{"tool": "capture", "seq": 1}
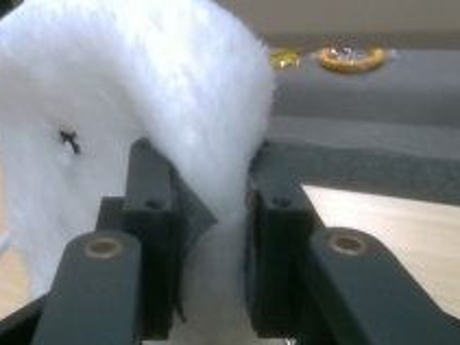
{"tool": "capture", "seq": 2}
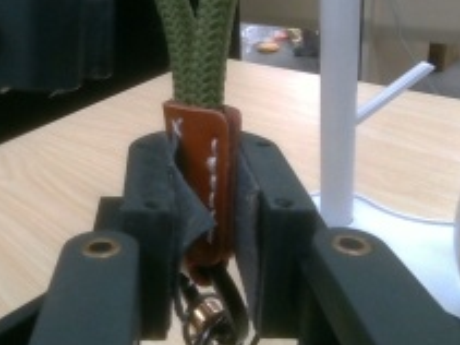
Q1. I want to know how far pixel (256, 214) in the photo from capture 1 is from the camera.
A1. 9 cm

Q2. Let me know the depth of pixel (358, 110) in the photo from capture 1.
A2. 178 cm

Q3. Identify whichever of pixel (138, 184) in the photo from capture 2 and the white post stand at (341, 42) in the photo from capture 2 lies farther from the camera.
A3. the white post stand at (341, 42) in the photo from capture 2

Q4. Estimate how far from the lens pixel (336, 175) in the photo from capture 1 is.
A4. 148 cm

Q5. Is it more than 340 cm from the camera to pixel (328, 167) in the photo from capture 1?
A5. no

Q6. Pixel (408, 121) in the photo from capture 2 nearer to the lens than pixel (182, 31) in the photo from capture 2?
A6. no

